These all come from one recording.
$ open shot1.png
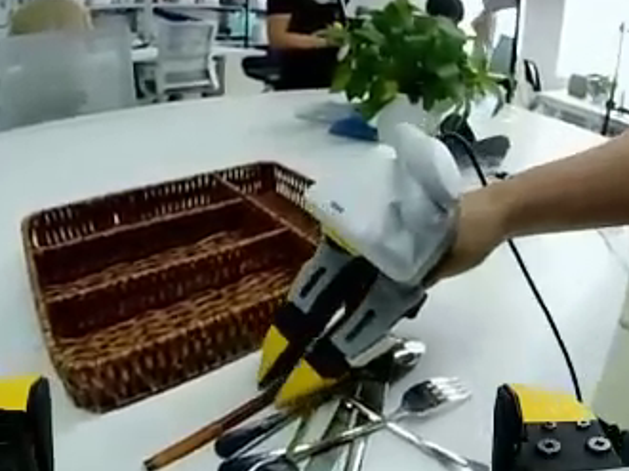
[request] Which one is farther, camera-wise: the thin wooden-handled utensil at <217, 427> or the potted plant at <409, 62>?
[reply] potted plant
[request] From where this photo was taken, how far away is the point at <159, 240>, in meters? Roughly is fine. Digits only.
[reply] 0.41
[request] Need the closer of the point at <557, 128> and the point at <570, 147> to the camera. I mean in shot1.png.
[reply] point at <570, 147>
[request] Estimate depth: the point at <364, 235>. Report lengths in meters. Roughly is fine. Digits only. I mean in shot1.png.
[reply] 0.21
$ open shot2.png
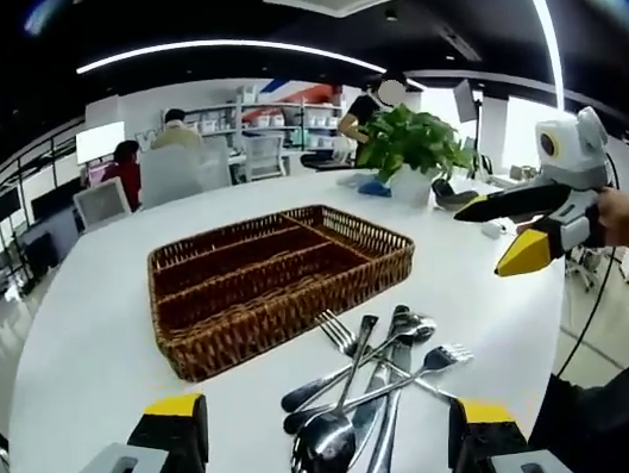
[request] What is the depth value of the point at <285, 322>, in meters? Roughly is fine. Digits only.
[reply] 0.24
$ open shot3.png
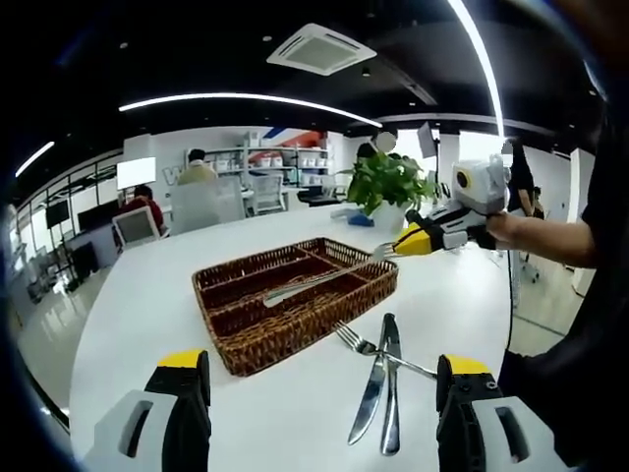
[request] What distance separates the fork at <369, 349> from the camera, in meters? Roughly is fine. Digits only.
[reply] 0.26
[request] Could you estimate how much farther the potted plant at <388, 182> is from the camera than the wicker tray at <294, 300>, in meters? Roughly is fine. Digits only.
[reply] 0.36
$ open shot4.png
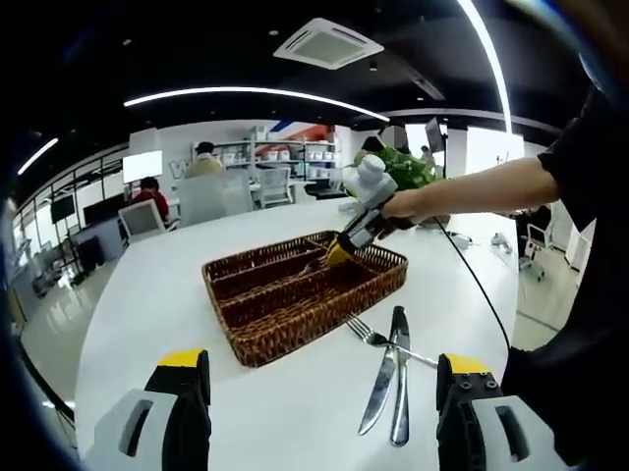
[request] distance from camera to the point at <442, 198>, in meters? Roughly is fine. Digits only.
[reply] 0.28
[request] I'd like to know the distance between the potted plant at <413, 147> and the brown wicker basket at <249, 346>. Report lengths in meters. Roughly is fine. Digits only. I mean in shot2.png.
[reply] 0.67
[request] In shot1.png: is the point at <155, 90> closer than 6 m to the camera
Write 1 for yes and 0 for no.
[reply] 1
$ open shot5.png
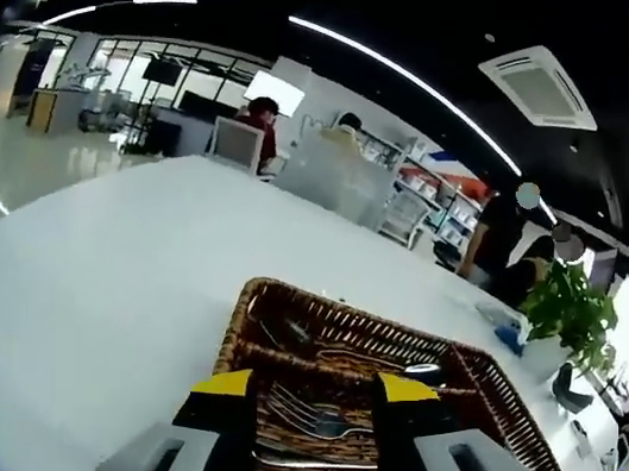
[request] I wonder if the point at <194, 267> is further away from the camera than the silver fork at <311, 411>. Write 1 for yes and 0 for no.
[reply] 1
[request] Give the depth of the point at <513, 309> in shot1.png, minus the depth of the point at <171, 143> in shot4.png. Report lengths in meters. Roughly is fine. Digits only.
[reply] -2.61
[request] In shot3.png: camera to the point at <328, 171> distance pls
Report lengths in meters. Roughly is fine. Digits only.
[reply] 5.44
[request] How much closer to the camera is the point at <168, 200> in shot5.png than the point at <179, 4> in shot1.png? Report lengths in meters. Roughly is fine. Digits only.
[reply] 3.27
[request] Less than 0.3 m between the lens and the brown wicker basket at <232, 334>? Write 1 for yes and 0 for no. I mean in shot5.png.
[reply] 1
